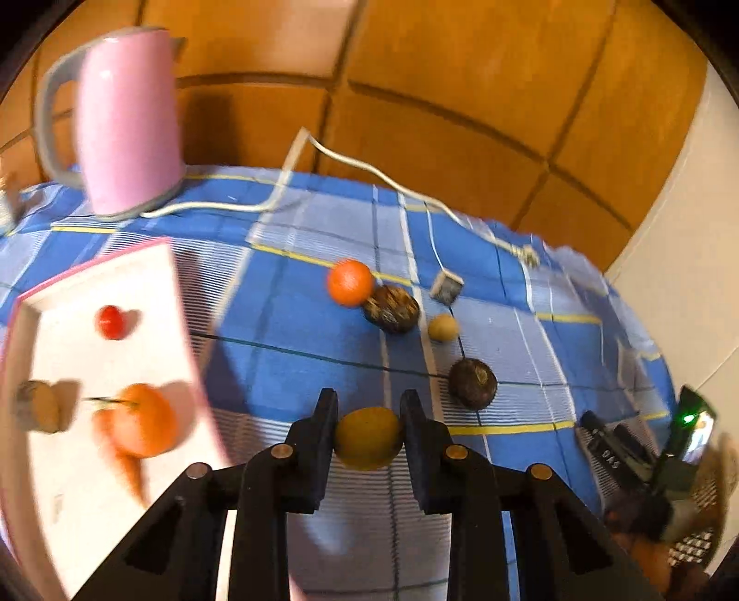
- When you look at this photo, can you tell me which of the two, pixel (x=231, y=355) or pixel (x=380, y=192), is positioned farther away from the camera that took it? Return JSON.
- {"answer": "pixel (x=380, y=192)"}
- When you look at this photo, can you tell me which of the two, pixel (x=404, y=152) or pixel (x=177, y=152), is positioned farther away from the camera that took it? Return JSON.
- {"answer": "pixel (x=404, y=152)"}
- When you look at this photo, can you tell me which of the two, pixel (x=543, y=385) or pixel (x=457, y=103), is positioned farther away from the camera that took it? Return JSON.
- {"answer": "pixel (x=457, y=103)"}
